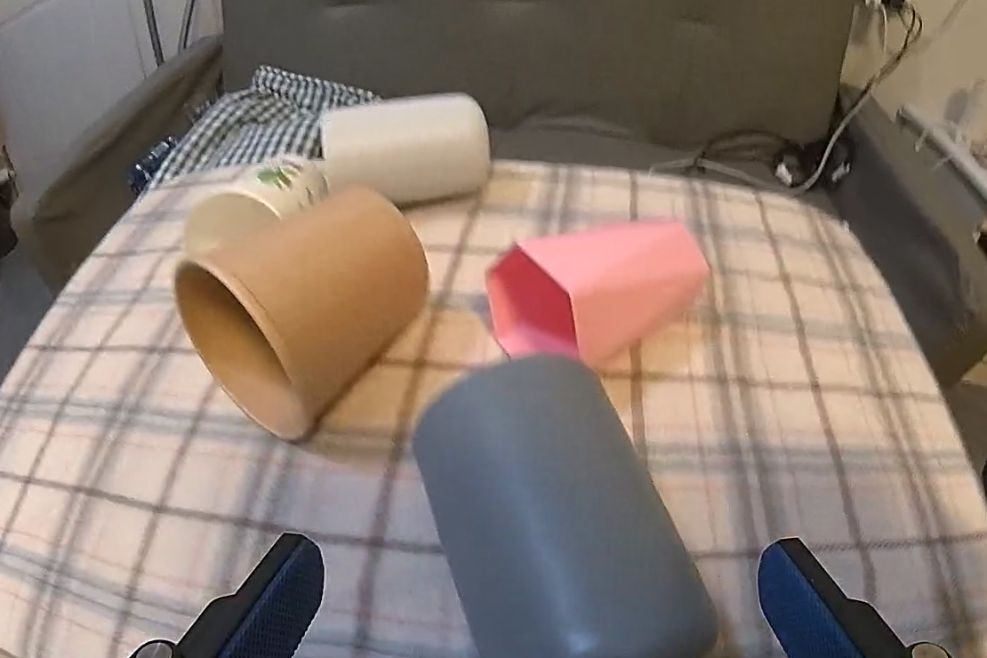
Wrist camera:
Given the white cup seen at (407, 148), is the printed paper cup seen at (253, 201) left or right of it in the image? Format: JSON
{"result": "left"}

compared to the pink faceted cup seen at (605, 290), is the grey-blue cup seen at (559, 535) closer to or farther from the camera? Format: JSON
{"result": "closer"}

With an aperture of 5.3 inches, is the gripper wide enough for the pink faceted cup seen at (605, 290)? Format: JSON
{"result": true}

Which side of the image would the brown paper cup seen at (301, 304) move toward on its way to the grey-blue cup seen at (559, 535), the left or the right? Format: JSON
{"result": "right"}

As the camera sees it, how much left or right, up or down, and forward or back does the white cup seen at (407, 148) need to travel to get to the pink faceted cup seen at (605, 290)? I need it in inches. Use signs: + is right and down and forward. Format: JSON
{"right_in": 4.1, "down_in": 4.1, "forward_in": -3.3}

